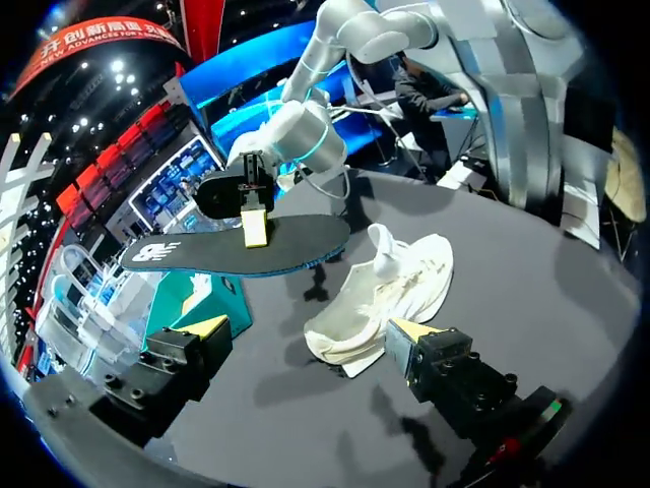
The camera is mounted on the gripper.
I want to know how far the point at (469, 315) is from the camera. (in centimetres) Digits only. 26.1
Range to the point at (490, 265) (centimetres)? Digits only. 29.3
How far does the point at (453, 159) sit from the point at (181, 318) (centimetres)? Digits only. 148.6
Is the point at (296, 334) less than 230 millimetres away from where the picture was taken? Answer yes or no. No
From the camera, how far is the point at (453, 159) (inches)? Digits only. 41.7
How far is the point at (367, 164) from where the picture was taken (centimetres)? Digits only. 259.8
